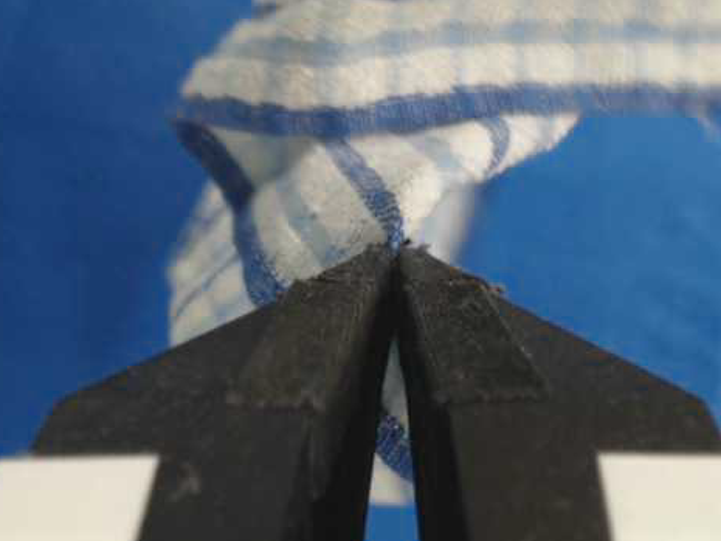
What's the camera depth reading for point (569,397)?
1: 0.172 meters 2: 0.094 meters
2
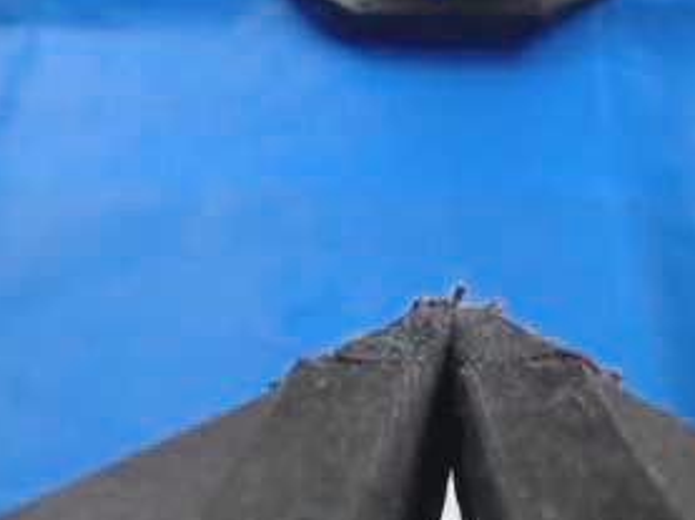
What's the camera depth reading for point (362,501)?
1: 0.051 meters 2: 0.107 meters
2
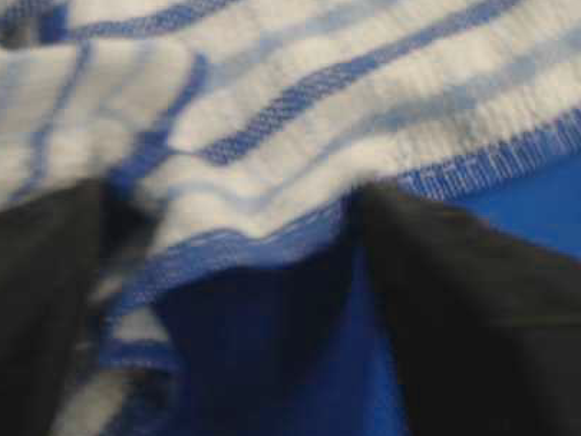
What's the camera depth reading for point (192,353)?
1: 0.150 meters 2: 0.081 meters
1
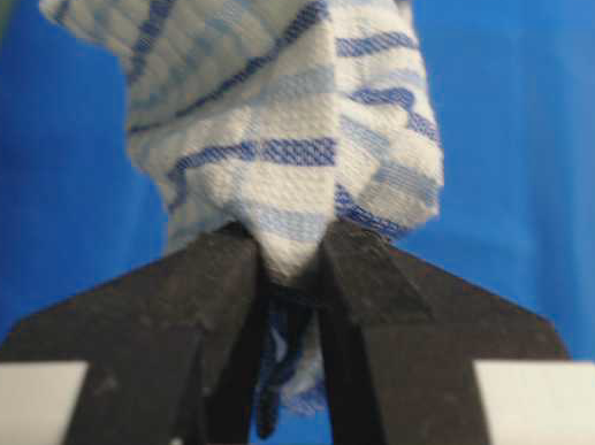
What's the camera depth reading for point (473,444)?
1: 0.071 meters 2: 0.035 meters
1
